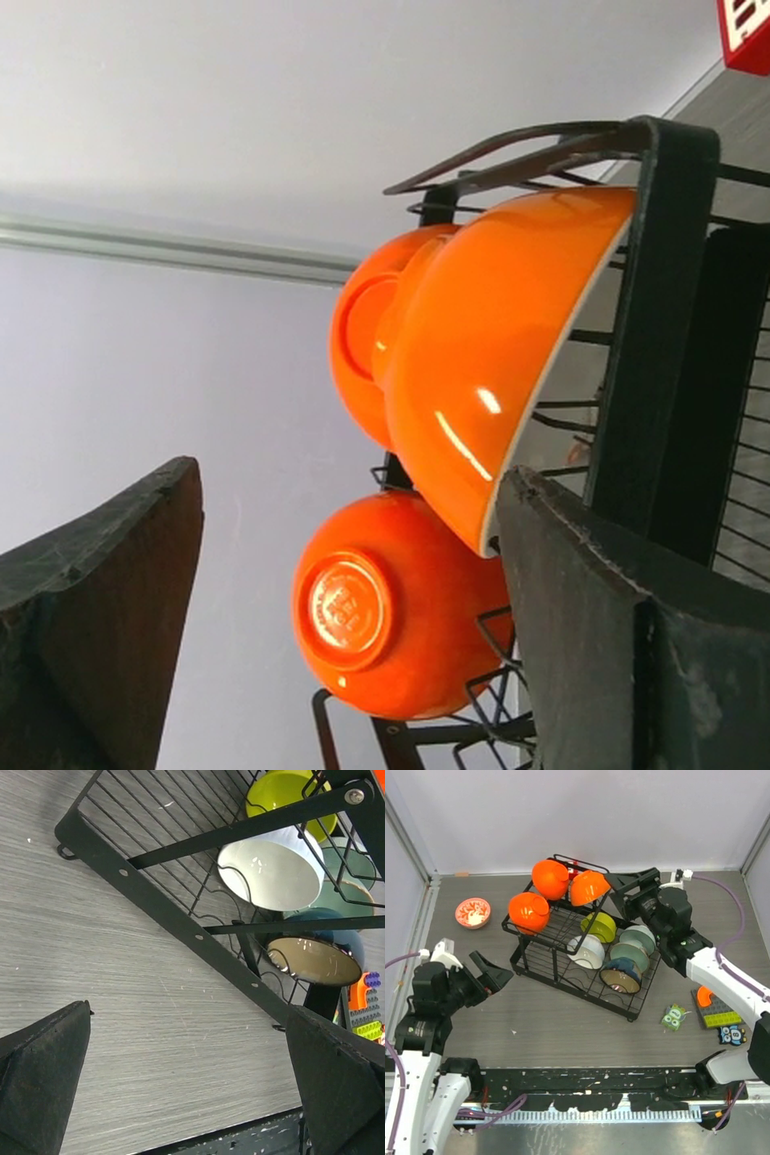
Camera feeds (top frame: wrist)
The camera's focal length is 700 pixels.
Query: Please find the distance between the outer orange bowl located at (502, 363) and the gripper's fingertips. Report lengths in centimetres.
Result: Around 4.8 centimetres
